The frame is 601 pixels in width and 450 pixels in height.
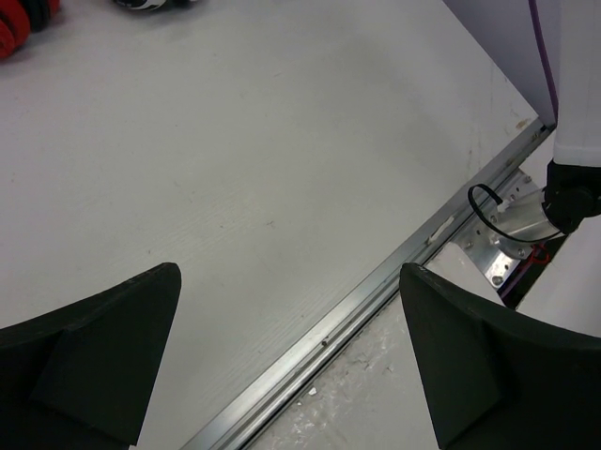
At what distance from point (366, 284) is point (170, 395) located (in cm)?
23.4

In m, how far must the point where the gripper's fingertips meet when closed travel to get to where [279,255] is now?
0.254

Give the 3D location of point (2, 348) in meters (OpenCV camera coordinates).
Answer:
(-0.055, 0.022, 0.066)

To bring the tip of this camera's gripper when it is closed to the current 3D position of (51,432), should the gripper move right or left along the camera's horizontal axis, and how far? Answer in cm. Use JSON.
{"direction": "left", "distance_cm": 4.7}

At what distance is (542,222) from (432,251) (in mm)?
133

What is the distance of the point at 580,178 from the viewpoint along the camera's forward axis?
1.249ft

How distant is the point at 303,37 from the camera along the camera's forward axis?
1.665ft

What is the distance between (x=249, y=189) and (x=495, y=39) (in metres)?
0.557

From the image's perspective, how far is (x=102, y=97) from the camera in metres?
0.389

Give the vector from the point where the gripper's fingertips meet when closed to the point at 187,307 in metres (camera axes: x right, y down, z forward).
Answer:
(-0.107, 0.060, 0.207)

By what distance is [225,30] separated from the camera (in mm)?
467

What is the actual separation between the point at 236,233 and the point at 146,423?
0.634 ft

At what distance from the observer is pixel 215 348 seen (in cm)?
35.4

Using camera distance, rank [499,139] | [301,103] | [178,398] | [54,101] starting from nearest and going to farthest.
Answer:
[178,398]
[54,101]
[301,103]
[499,139]

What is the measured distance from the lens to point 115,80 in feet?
1.310

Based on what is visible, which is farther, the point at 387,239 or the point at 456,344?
the point at 387,239

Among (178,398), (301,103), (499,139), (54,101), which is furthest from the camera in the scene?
(499,139)

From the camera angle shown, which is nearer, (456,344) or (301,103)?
(456,344)

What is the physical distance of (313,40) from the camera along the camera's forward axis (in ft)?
1.679

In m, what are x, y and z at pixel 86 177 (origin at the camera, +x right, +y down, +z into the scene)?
(-0.214, -0.052, 0.360)

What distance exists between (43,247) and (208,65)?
27.3 centimetres

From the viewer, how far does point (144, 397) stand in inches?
4.65

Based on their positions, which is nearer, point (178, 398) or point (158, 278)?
point (158, 278)

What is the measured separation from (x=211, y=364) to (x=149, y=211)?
16.4 cm

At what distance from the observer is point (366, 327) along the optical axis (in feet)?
1.340

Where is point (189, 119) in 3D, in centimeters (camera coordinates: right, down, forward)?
(-12.9, -12.5, 41.4)

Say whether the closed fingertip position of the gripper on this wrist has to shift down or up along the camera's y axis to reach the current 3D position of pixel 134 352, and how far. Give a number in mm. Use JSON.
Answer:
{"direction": "down", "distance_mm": 21}
